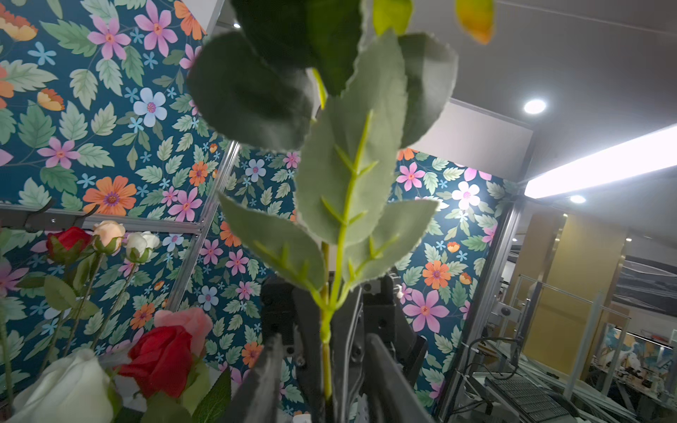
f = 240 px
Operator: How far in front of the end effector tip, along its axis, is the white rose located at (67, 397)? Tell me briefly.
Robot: Roughly 27 mm ahead of the tips.
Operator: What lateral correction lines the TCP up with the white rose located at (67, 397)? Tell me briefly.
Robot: From here, 177 mm left.
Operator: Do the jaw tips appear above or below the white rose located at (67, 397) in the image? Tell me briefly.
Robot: The jaw tips appear above the white rose located at (67, 397) in the image.
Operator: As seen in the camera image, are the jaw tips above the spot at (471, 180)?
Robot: No.
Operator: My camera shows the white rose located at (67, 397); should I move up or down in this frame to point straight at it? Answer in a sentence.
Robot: Move the hand down.
